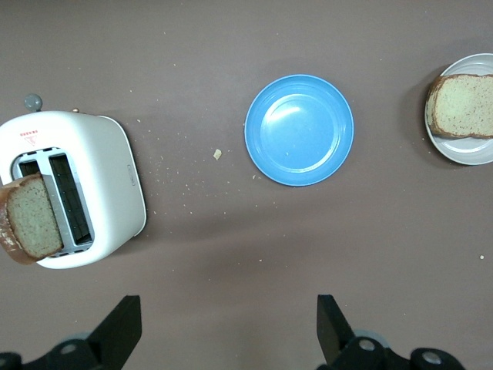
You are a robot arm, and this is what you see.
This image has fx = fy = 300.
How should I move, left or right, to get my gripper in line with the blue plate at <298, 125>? Right.
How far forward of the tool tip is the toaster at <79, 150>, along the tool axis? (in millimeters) ~246 mm.
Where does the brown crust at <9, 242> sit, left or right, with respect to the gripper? Left.
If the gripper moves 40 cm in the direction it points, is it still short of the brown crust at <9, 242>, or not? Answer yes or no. No.
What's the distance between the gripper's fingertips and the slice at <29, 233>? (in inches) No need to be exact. ~13 in.
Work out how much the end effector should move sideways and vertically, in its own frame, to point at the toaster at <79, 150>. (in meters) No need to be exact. Left by 0.22 m, up by 0.09 m.
